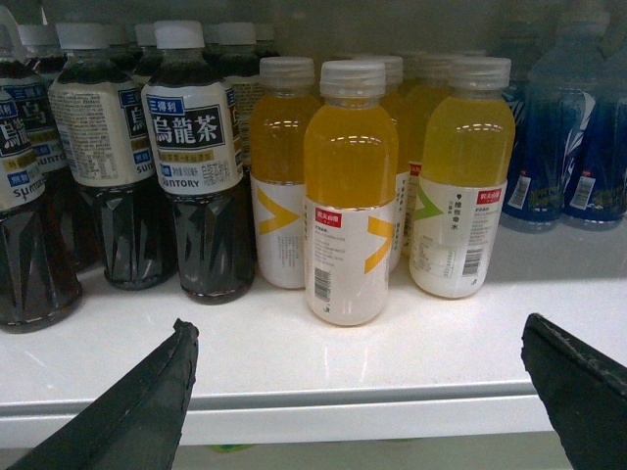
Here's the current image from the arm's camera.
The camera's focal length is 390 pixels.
* **the yellow bottles located at (352, 196) maximum length:** 7.1 inches.
* **width of the yellow bottles located at (352, 196):** 2.4 inches.
* **Euclidean distance the tea bottles located at (201, 196) to the yellow bottles located at (352, 196):** 4.3 inches.
